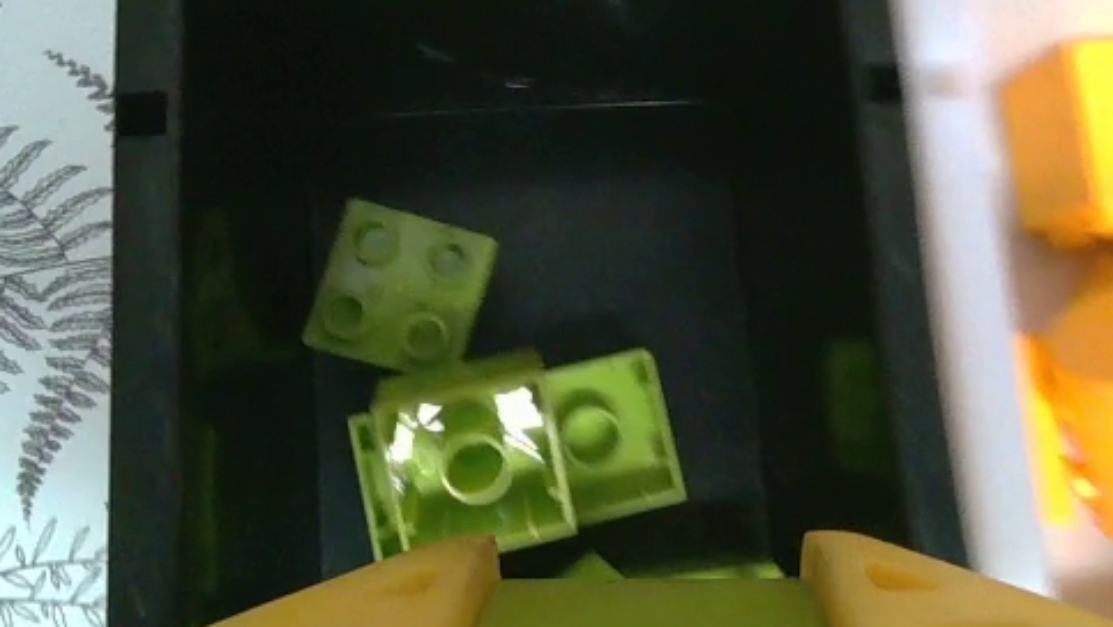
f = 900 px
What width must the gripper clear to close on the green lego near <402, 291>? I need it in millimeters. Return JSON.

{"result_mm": 31}

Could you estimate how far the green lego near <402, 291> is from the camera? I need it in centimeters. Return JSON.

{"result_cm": 18.1}

